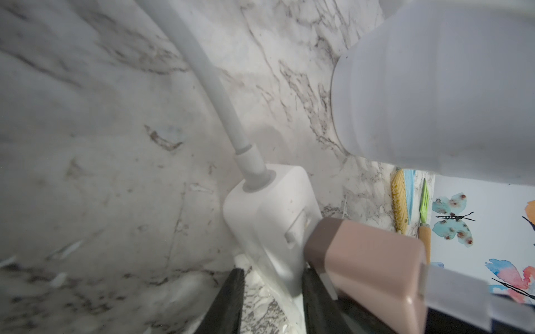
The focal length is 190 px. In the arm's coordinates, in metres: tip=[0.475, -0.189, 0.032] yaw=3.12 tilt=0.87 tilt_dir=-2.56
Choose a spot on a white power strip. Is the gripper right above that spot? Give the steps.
White power strip: at (269, 220)
Spot straight below the gripper: (270, 275)
Error right in the image ≈ -0.013 m
Error up in the image ≈ 0.032 m
Image right, in the arm's axes = (cos(yaw), sin(yaw)) = (cos(3.12), sin(3.12)) = (-1.000, 0.022)
Image up, in the arm's axes = (-sin(yaw), cos(yaw)) = (-0.022, -1.000)
Move = error right * image right + error up * image up = -0.013 * (-1.000, 0.022) + 0.032 * (-0.022, -1.000) = (0.012, -0.032) m
New position = tip + move = (0.475, -0.189) + (0.012, -0.032) = (0.487, -0.221) m
Distance to move = sqrt(0.012^2 + (-0.032)^2) = 0.034 m
Lined up (within 0.02 m)? 0.034 >= 0.02, so no
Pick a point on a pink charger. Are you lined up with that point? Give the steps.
Pink charger: at (365, 260)
Spot straight below the gripper: (270, 275)
Error right in the image ≈ 0.013 m
Error up in the image ≈ 0.017 m
Image right, in the arm's axes = (cos(yaw), sin(yaw)) = (cos(3.12), sin(3.12)) = (-1.000, 0.022)
Image up, in the arm's axes = (-sin(yaw), cos(yaw)) = (-0.022, -1.000)
Move = error right * image right + error up * image up = 0.013 * (-1.000, 0.022) + 0.017 * (-0.022, -1.000) = (-0.013, -0.017) m
New position = tip + move = (0.475, -0.189) + (-0.013, -0.017) = (0.462, -0.206) m
Distance to move = sqrt((-0.013)^2 + (-0.017)^2) = 0.021 m
Lined up (within 0.02 m)? 0.021 >= 0.02, so no
